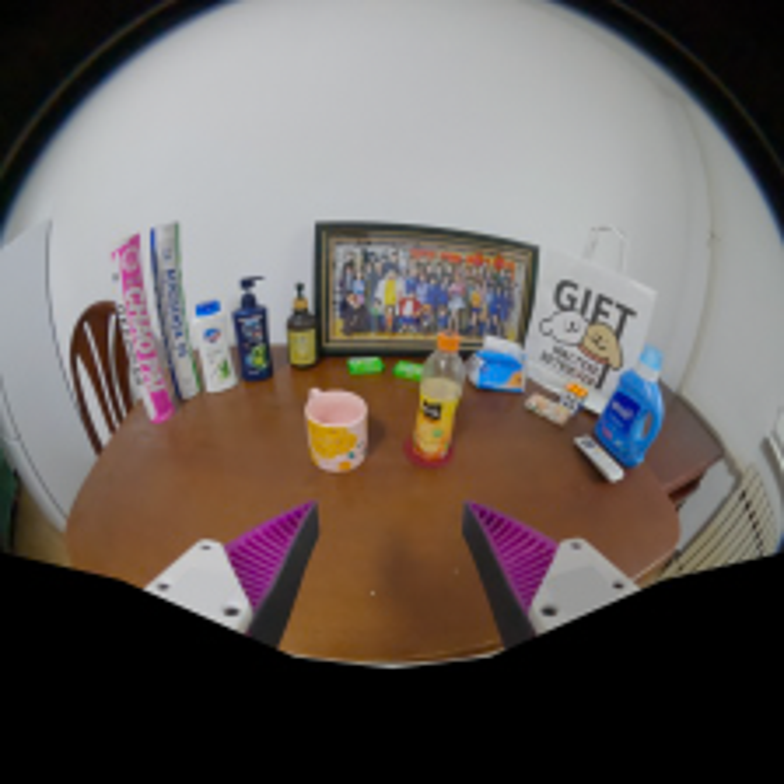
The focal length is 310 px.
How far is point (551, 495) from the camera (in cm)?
43.9
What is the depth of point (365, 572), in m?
0.328
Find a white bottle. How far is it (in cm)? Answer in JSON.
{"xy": [211, 348], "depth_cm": 57.2}
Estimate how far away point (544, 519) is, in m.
0.397
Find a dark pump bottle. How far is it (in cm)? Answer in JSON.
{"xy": [253, 330], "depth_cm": 61.1}
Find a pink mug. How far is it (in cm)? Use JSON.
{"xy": [337, 428], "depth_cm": 41.9}
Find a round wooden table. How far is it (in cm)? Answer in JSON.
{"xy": [386, 554], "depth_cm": 35.3}
